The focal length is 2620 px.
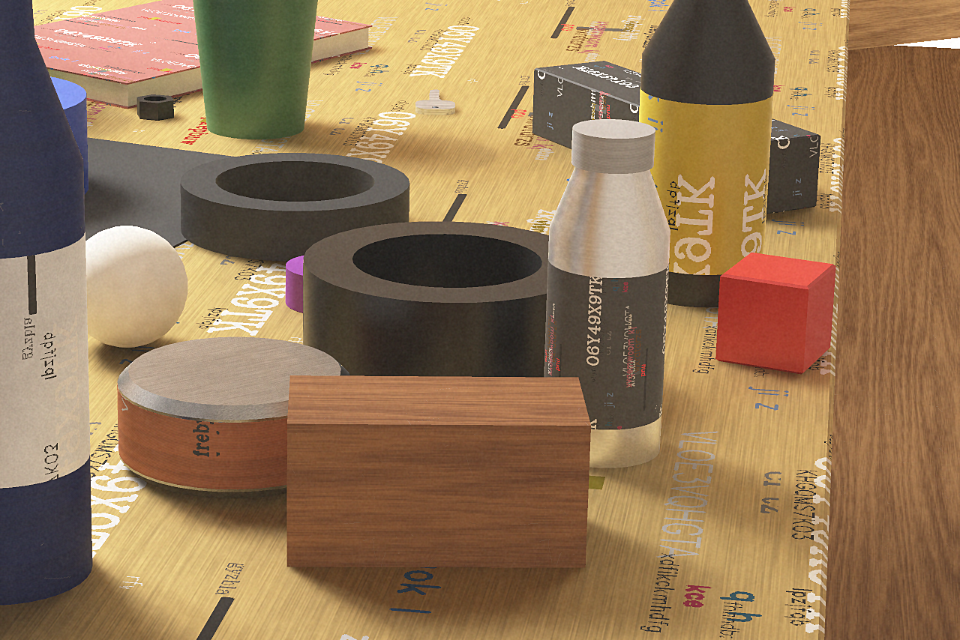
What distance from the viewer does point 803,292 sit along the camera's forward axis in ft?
3.479

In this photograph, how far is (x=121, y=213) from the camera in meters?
1.275

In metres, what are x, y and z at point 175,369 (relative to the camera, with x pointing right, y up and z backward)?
(-0.111, -0.018, -0.951)

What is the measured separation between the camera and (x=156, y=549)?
0.880m

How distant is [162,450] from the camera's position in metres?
0.923

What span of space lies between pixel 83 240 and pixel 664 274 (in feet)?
0.758

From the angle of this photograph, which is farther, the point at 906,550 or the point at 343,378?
the point at 906,550

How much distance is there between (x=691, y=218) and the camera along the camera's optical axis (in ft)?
3.754

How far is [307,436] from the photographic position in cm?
85.5

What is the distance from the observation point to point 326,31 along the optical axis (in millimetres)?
1639

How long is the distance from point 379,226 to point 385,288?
0.088 meters

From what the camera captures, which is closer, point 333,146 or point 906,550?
point 333,146

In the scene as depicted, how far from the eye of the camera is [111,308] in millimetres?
1056

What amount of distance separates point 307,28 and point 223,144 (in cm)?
7.8

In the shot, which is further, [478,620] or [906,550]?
[906,550]

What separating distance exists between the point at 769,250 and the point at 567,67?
0.245 metres

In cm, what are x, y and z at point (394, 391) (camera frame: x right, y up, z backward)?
(-2.9, -2.4, -88.6)

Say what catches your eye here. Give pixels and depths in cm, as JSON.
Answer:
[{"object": "cube", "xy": [775, 312], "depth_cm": 106.8}]
